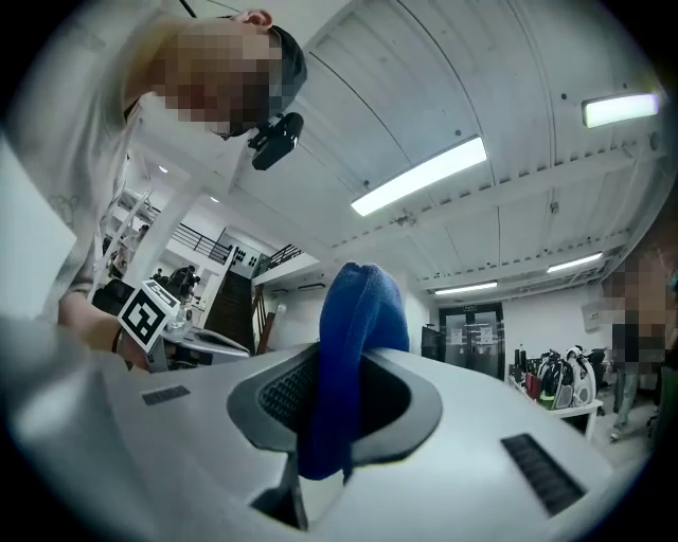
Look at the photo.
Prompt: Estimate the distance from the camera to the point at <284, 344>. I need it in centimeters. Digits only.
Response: 512

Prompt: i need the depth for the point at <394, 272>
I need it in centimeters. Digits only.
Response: 333

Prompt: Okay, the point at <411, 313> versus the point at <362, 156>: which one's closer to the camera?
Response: point at <362, 156>

